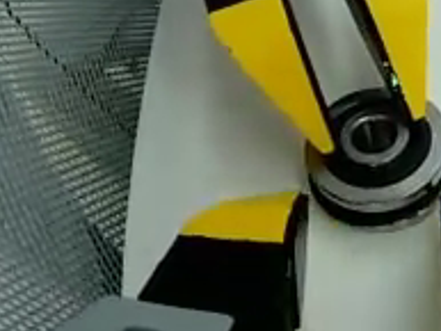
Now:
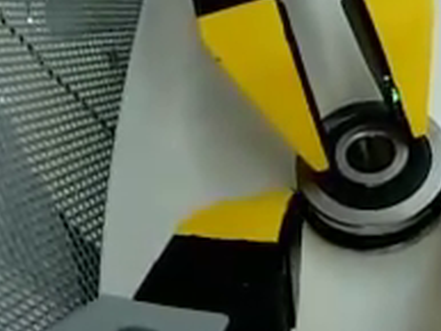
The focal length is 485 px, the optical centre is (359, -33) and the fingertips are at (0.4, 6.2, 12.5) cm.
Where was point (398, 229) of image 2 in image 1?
[401, 206]
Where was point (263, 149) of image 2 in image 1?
[275, 135]
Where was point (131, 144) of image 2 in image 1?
[151, 137]
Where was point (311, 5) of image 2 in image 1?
out of view
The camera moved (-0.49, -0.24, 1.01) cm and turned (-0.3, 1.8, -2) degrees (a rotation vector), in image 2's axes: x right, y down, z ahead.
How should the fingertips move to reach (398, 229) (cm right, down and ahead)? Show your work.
Same point in image 1: (401, 206)
Lens distortion: too large to triangulate
Depth ≈ 10.8 cm
Right of the camera ≈ 1.0 cm
Down from the camera ≈ 6.5 cm
Offset = (right, down, depth) - fingertips = (1.0, 6.5, 10.8) - (0.4, 6.2, 12.5) = (0.6, 0.3, -1.7) cm
Is that point where the fingertips would close? yes
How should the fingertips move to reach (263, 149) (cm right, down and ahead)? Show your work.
Same point in image 1: (275, 135)
Lens distortion: too large to triangulate
Depth ≈ 14.7 cm
Right of the camera ≈ -3.1 cm
Down from the camera ≈ 5.9 cm
Offset = (right, down, depth) - fingertips = (-3.1, 5.9, 14.7) - (0.4, 6.2, 12.5) = (-3.5, -0.3, 2.2) cm
Is that point where the fingertips would close? no
